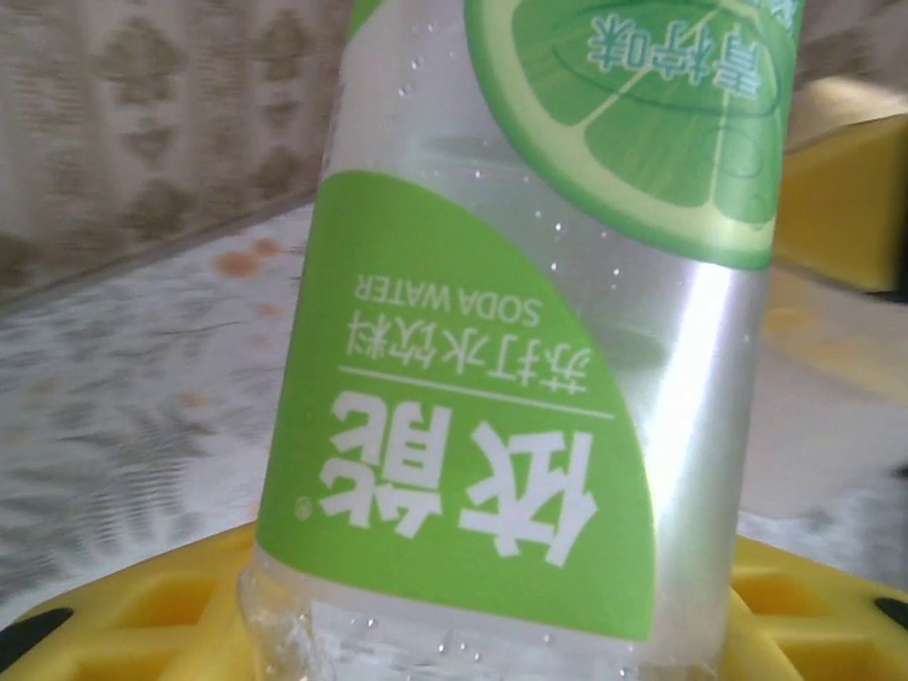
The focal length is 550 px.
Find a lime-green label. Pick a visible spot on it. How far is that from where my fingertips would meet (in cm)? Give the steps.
Where the fingertips would meet: pixel (469, 543), depth ≈ 9.4 cm
Lime-green label: pixel (644, 107), depth ≈ 5.8 cm
Forward = object depth - fingertip depth = 5.8 - 9.4 = -3.6 cm
Right of the fingertips ≈ 1.8 cm
Down from the fingertips ≈ -5.9 cm
Total distance = sqrt(forward^2 + right^2 + down^2) = sqrt((-3.6)^2 + 1.8^2 + (-5.9)^2) = 7.1 cm
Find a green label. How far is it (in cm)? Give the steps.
Position in the image: (456, 467)
Opposite edges: (448, 605), (514, 247)
Span in pixels = sqrt((514 - 448)^2 + (605 - 247)^2) = 364 px
Actual span ≈ 3.7 cm
Distance = focal length * actual span / span in pixels = 550 * 3.7 / 364 = 5.6 cm
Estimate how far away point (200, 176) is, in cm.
53.6
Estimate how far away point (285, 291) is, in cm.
52.9
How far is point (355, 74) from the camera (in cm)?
6.5
